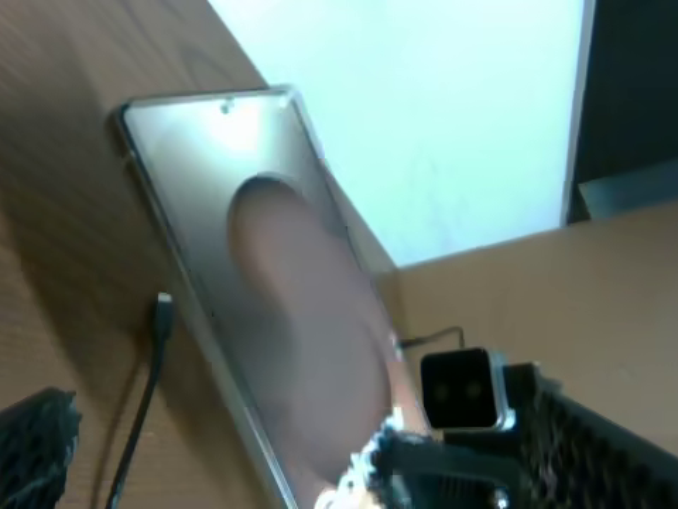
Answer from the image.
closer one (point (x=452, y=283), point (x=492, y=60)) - point (x=492, y=60)
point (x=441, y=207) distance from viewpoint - 88cm
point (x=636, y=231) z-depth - 95cm
